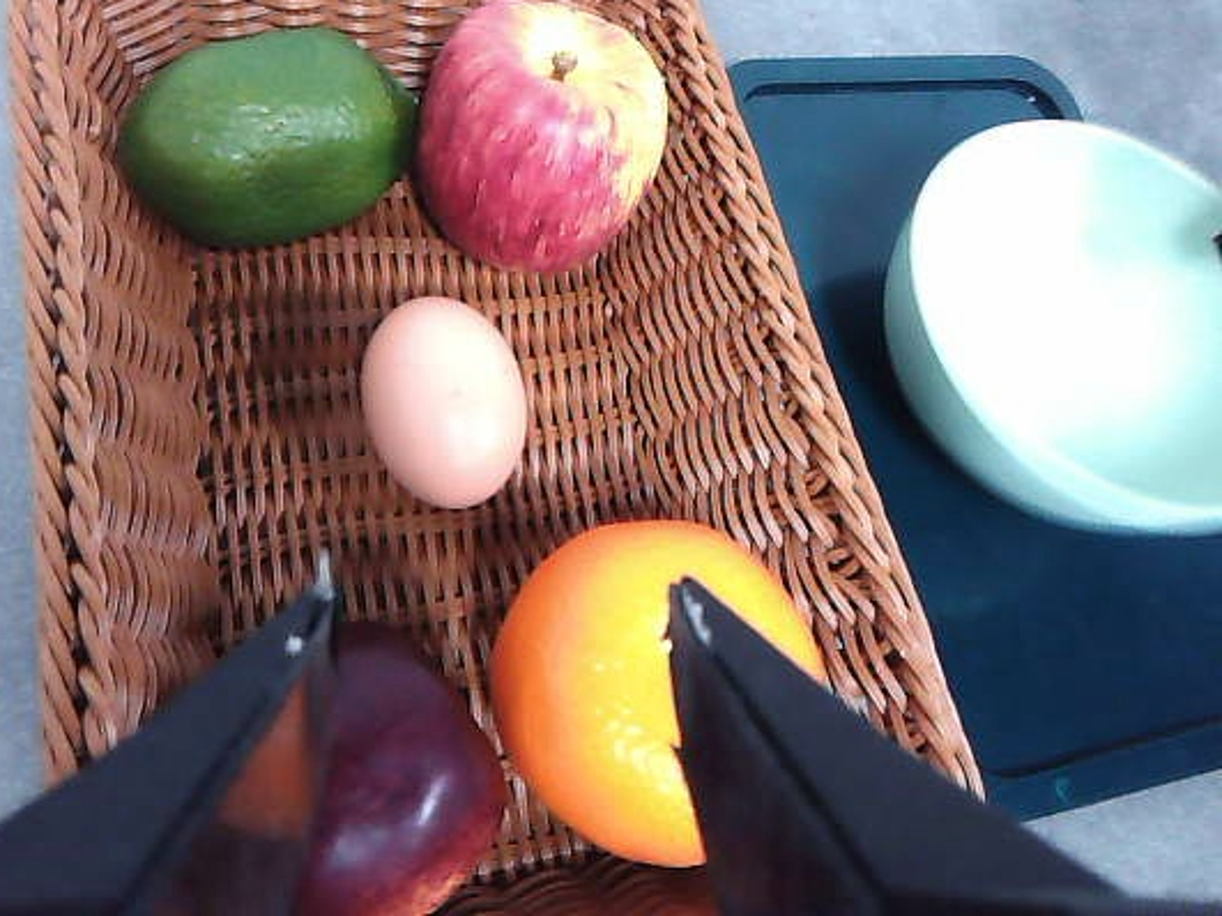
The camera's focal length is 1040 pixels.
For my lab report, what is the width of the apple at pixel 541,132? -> approx. 69 millimetres
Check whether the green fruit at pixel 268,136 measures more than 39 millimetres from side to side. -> yes
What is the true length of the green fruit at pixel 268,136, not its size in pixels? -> approx. 82 millimetres
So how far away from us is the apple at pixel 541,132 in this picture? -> approx. 274 millimetres
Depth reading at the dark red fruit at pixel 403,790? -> approx. 207 millimetres
